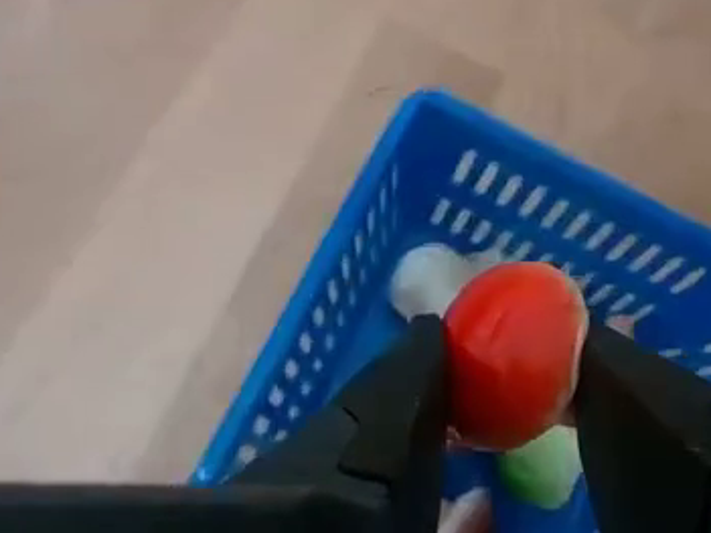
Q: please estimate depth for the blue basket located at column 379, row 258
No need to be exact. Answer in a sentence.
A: The blue basket located at column 379, row 258 sits 19 cm from the camera.
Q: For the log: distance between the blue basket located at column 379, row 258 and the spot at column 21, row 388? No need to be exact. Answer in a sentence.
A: From the blue basket located at column 379, row 258 to the spot at column 21, row 388 it is 10 cm.
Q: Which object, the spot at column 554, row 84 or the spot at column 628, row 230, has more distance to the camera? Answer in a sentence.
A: Between the spot at column 554, row 84 and the spot at column 628, row 230, the object deeper in the scene is the spot at column 554, row 84.
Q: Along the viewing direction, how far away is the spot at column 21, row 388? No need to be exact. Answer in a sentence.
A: The spot at column 21, row 388 appears at a camera distance of 19 cm.
